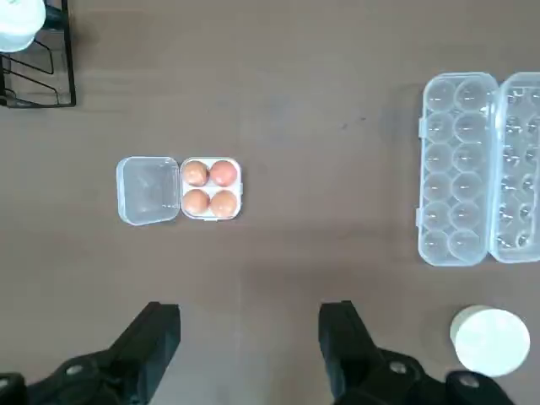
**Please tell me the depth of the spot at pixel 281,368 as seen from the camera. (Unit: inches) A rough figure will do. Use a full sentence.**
The camera is separated from the spot at pixel 281,368 by 24 in.

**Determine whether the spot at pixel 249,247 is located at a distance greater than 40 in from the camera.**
No

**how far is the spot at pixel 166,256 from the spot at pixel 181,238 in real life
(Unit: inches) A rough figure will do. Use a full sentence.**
Measured in 3D, the distance from the spot at pixel 181,238 to the spot at pixel 166,256 is 2 in.

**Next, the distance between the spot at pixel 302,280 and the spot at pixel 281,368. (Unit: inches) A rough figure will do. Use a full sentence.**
The estimated distance from the spot at pixel 281,368 to the spot at pixel 302,280 is 7 in.

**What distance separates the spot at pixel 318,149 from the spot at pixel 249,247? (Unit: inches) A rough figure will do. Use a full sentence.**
The distance separating the spot at pixel 318,149 and the spot at pixel 249,247 is roughly 8 in.

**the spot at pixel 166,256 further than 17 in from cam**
Yes

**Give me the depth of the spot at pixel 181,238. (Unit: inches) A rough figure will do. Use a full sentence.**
The camera is separated from the spot at pixel 181,238 by 23 in.

